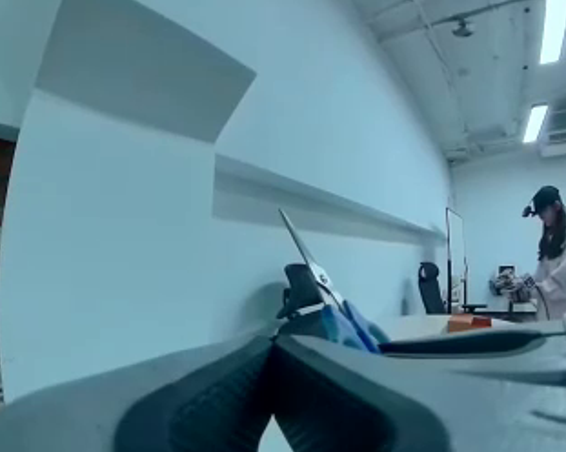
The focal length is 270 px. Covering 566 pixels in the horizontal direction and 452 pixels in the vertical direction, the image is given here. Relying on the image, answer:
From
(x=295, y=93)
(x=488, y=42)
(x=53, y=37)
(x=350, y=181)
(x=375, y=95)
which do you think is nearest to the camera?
(x=53, y=37)

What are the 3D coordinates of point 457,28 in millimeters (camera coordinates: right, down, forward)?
(1372, -1503, 1618)

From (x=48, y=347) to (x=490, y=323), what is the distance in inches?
75.72

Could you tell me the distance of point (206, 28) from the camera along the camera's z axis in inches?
17.40

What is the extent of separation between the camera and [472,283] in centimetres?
423.5

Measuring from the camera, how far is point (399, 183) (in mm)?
1945

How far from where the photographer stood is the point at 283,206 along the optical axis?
112.7 centimetres

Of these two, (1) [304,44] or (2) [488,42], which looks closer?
(1) [304,44]

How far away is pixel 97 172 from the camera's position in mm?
436

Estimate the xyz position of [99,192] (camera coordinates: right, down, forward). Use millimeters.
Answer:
(-335, -58, 440)

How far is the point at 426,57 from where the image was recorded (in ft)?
7.284

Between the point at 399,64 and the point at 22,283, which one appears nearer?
the point at 22,283

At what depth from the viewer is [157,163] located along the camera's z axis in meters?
0.528

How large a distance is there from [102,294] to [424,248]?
3.437 metres

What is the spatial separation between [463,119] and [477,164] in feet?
5.176

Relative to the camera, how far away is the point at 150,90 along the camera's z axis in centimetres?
46.3

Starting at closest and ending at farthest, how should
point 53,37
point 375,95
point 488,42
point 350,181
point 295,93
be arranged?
point 53,37 < point 295,93 < point 350,181 < point 375,95 < point 488,42

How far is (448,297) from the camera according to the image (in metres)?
2.613

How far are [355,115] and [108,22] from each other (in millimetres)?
1328

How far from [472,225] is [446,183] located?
97.7cm

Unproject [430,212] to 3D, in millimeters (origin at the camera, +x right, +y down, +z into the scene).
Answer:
(1620, -135, 2819)

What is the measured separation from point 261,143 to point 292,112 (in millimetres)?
245

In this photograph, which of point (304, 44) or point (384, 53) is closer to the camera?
point (304, 44)
